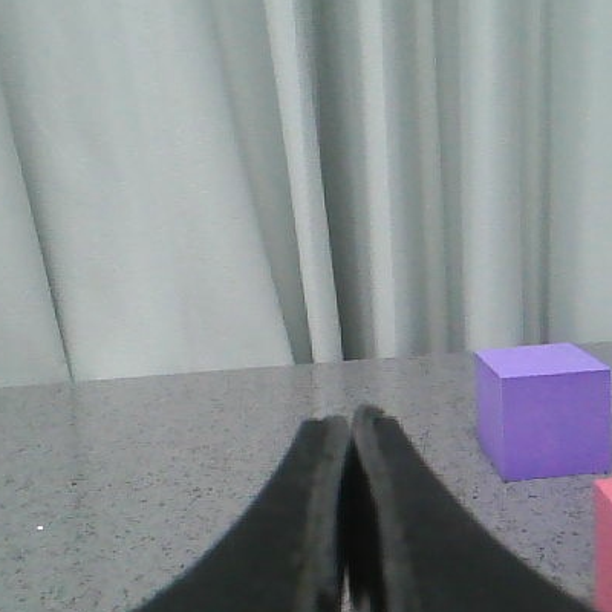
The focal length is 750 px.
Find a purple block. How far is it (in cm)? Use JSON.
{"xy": [540, 395], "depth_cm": 40.7}
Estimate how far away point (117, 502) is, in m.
0.425
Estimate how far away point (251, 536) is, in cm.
8.0
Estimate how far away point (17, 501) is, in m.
0.436
